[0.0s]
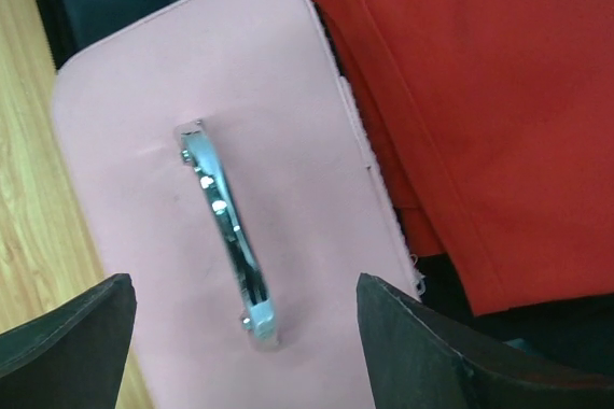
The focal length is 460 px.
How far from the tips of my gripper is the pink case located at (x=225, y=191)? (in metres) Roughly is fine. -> The gap is 0.04 metres.
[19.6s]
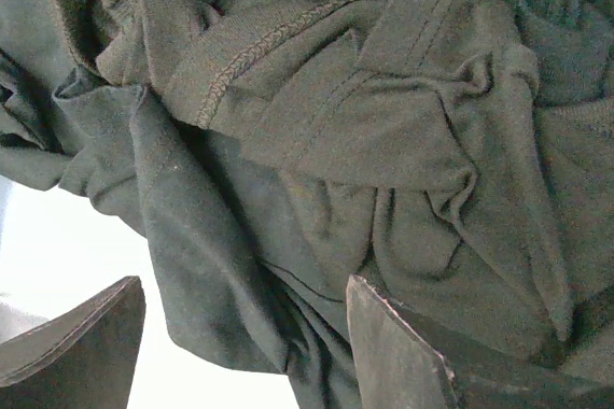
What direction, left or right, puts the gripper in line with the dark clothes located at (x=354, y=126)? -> Right, no doubt.
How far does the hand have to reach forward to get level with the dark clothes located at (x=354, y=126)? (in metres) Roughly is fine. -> Around 0.06 metres to go.
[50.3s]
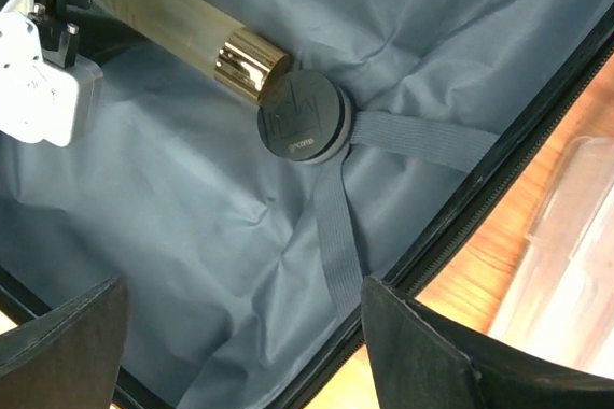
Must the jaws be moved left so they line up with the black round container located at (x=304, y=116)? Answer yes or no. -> No.
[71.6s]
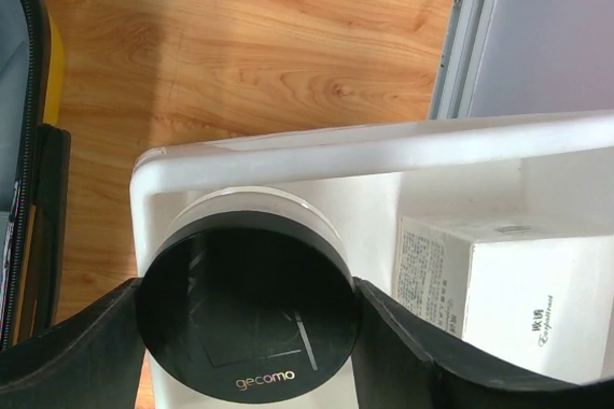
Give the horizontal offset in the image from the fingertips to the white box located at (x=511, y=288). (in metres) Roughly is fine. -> Just about 0.09 metres to the right.
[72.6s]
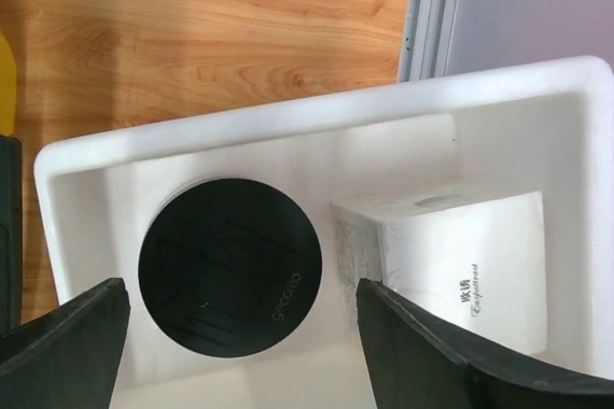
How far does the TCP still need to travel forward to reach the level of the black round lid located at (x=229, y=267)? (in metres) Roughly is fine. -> Around 0.01 metres to go.
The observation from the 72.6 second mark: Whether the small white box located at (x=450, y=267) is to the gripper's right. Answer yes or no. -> Yes.
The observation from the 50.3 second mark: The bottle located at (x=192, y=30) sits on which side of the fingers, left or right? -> Easy: left.
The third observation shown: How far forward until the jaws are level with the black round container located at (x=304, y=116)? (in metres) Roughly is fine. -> 0.18 metres along the approach axis.
